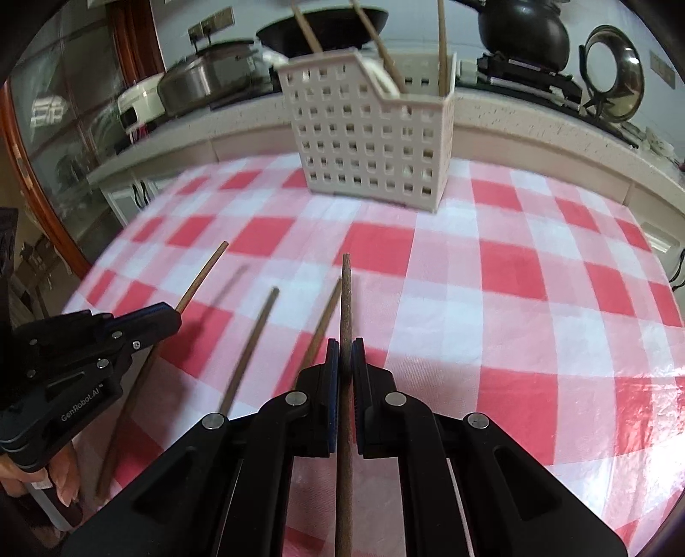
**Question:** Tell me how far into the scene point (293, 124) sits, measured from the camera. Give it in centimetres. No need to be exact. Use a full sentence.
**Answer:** Point (293, 124) sits 22 cm from the camera.

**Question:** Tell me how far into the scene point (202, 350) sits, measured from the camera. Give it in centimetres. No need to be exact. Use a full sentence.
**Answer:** Point (202, 350) sits 17 cm from the camera.

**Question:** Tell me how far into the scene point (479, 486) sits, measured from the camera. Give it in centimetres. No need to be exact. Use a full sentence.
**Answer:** Point (479, 486) sits 4 cm from the camera.

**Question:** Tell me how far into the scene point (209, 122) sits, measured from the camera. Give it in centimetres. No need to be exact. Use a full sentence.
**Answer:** Point (209, 122) sits 34 cm from the camera.

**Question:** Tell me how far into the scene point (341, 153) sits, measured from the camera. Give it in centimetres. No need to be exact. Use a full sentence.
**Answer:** Point (341, 153) sits 22 cm from the camera.

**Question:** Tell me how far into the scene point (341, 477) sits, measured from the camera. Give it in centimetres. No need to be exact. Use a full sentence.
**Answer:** Point (341, 477) sits 9 cm from the camera.

